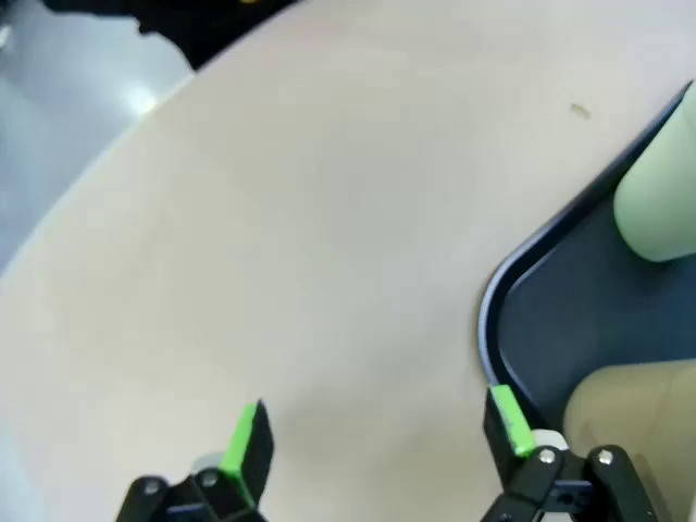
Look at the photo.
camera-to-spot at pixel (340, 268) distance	10 inches
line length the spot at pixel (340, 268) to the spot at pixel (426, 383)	4 inches
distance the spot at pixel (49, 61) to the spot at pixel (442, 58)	92 inches
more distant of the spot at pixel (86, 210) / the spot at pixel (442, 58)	The spot at pixel (86, 210)
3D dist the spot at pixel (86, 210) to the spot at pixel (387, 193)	11 inches
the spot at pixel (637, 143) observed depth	9 inches
